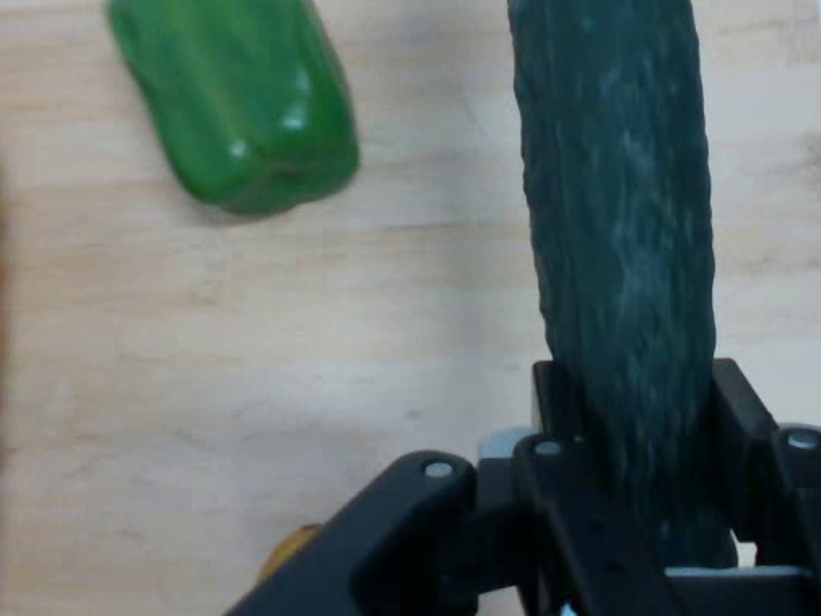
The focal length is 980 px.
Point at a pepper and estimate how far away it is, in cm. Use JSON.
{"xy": [239, 73], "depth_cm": 29.4}
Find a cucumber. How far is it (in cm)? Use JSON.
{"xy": [618, 192], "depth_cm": 17.2}
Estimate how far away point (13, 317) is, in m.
0.337
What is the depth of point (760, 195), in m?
0.319
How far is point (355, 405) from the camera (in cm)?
32.0
